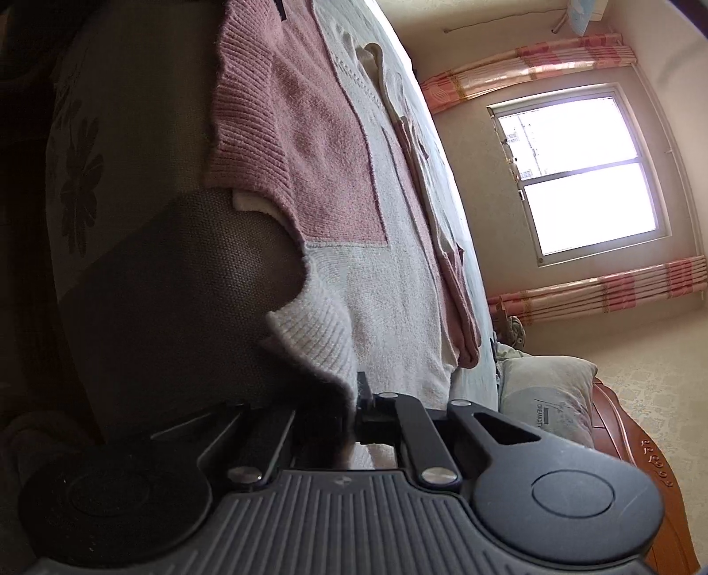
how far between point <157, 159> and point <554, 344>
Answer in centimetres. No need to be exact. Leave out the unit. 276
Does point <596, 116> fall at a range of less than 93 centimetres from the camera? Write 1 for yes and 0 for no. 0
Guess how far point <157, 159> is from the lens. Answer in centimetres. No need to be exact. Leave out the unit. 9
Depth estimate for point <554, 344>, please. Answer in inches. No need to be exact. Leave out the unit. 87
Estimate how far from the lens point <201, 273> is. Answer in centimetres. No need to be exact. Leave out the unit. 10
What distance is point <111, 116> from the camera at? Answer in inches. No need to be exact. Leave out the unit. 3
